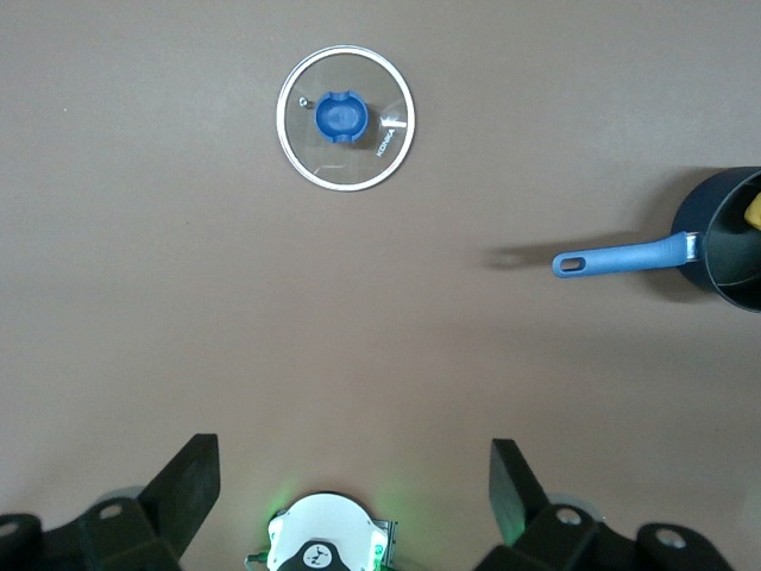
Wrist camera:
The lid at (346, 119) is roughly 171 mm across.
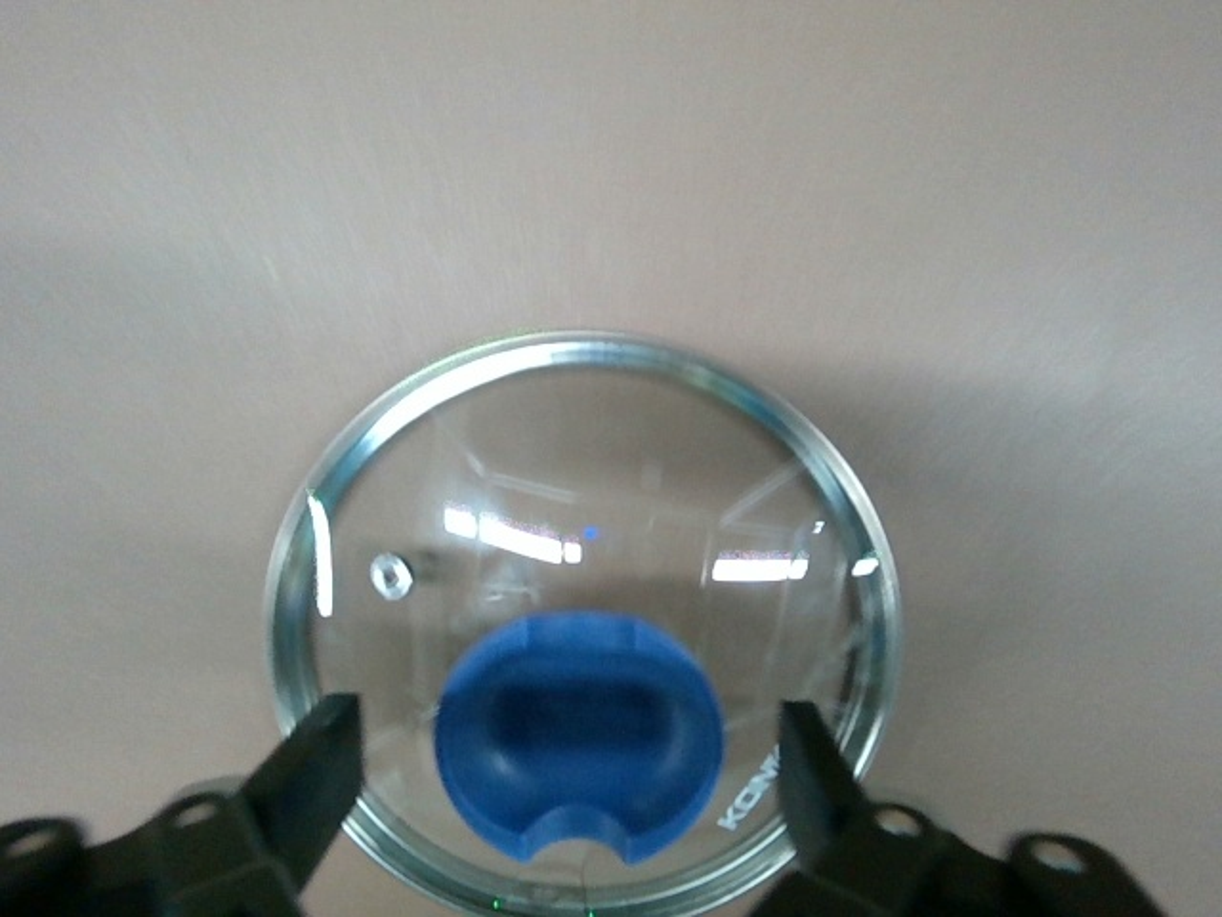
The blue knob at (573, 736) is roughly 62 mm across.
